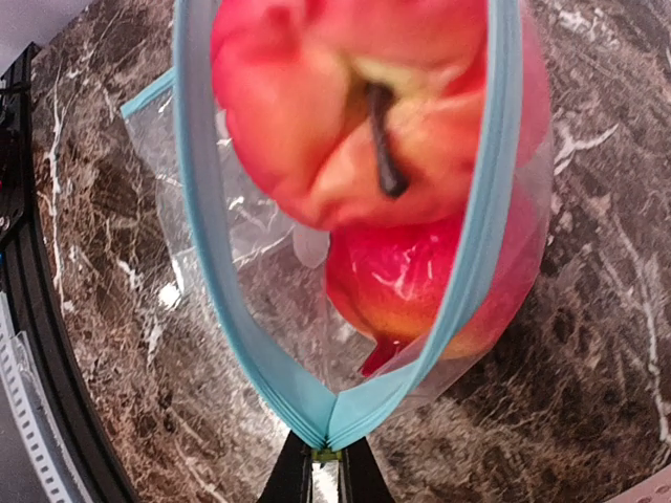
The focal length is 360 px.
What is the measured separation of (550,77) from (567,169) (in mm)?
68

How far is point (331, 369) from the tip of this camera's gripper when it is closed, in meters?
0.092

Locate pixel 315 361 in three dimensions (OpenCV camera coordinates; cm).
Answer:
(-0.6, 5.8, 18.8)

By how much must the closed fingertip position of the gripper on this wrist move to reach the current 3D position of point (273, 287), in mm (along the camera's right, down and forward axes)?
(-30, -32, 107)

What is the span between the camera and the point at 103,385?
21.1 cm

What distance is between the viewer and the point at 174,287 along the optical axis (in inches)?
8.28

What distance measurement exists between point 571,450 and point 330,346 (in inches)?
6.06

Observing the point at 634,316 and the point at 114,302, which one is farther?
the point at 114,302

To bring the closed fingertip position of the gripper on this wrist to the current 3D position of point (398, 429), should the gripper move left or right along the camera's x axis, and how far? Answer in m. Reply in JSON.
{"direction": "right", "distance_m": 0.038}

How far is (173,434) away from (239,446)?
0.047m

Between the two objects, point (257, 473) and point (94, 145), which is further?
point (94, 145)

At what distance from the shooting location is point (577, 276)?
0.165 m

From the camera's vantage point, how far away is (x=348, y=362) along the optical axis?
0.601ft

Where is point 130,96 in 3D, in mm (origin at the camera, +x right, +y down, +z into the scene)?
(-164, -130, 252)

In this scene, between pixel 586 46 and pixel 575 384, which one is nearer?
pixel 575 384

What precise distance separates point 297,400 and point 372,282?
0.145 ft

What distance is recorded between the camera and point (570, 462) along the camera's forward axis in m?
0.146

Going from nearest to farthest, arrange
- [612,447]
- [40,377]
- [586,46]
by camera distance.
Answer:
1. [612,447]
2. [586,46]
3. [40,377]

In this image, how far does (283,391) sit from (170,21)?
0.334 metres

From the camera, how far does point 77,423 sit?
8.29 inches

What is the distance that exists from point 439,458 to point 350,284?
12.4 cm

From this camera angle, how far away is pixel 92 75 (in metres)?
0.273

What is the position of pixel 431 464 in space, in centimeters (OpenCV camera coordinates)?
(5.7, 11.4, 16.4)

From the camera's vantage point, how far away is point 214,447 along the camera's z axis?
18.8 centimetres

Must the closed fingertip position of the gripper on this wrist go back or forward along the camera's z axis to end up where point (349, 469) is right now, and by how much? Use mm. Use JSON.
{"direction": "back", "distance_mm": 26}

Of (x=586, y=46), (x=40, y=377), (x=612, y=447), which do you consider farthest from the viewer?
(x=40, y=377)

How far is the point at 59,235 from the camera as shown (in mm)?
243
